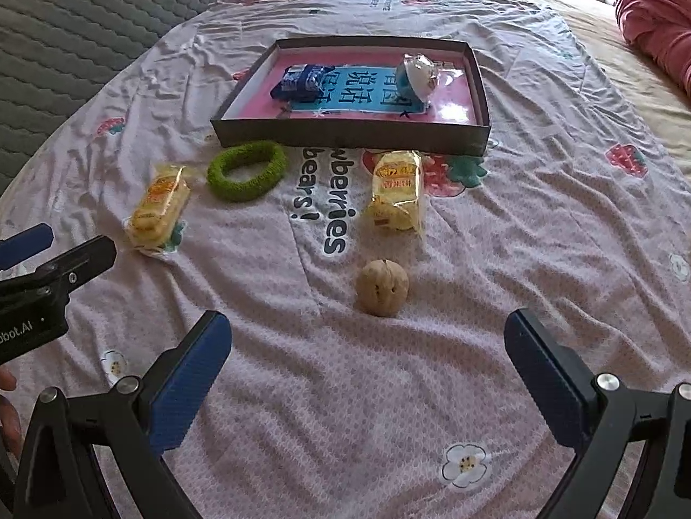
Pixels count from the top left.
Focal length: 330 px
<question>Hey, quick question: would the walnut be too wide for the gripper if the fingers open to 0.02m? True or false?</question>
<answer>true</answer>
<question>To reach the dark blue packet, which is stationary, would the walnut move closer to the camera or farther from the camera?</question>
<answer>farther</answer>
<question>To get the walnut onto the dark blue packet, is the required image direction down or up?</question>
<answer>up</answer>
